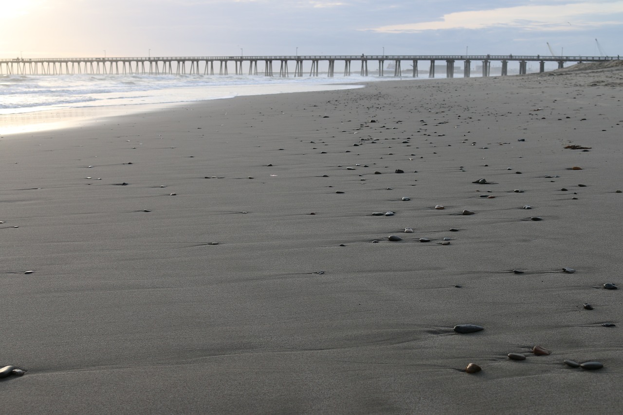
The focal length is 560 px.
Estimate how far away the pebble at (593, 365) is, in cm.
175.8
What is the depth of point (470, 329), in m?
2.037
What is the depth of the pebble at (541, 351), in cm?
186.0
